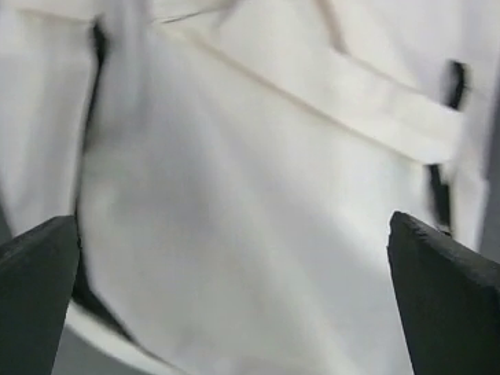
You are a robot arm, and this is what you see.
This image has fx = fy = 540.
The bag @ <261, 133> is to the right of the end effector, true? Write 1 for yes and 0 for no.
1
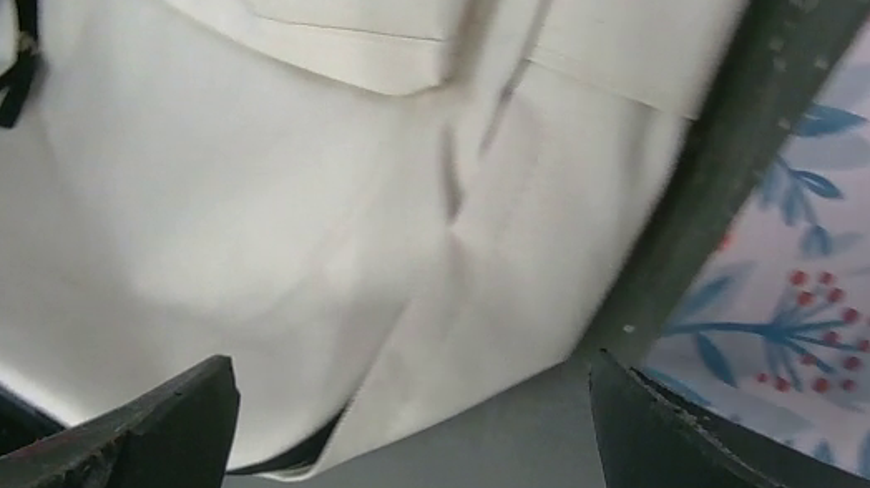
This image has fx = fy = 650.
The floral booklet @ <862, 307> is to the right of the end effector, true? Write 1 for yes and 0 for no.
1
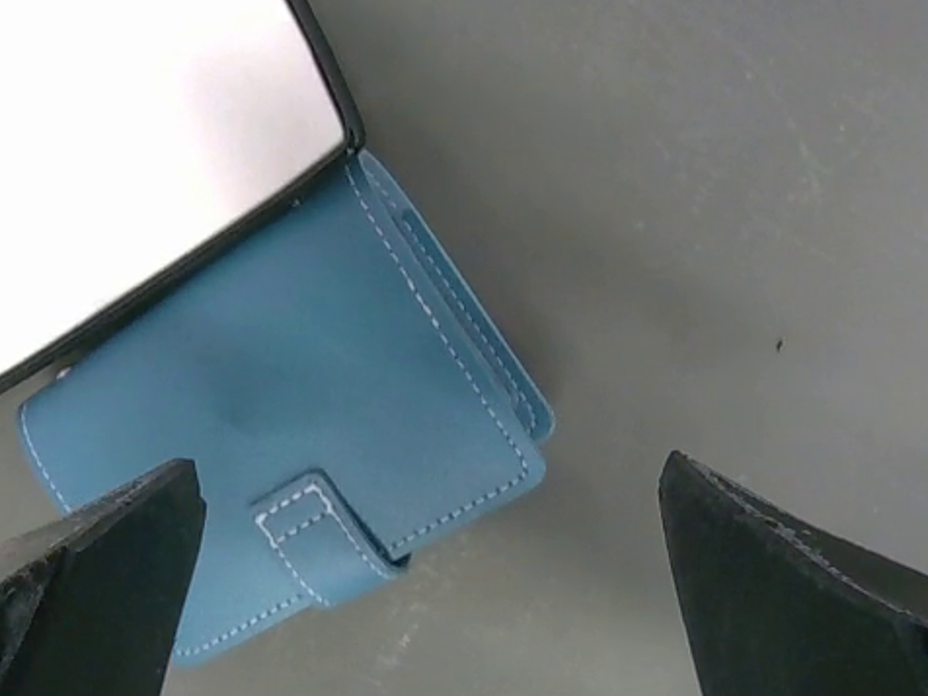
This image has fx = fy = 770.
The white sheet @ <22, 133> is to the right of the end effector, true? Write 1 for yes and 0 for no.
0
